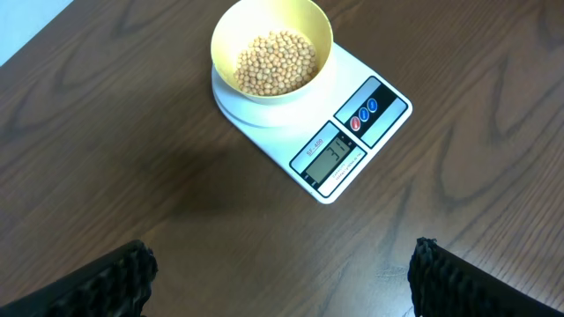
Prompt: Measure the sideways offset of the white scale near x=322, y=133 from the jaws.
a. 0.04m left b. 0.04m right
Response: b.

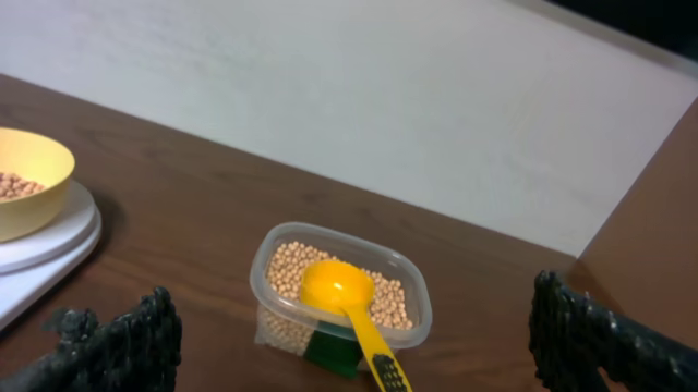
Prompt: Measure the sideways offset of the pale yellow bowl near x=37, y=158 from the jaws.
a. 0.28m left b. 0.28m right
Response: a.

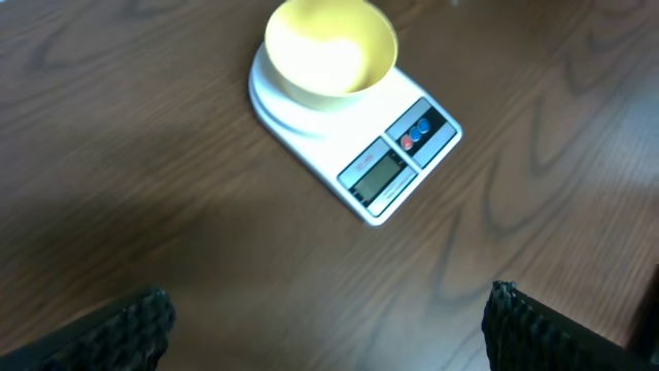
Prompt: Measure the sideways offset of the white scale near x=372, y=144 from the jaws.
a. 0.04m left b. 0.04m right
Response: b.

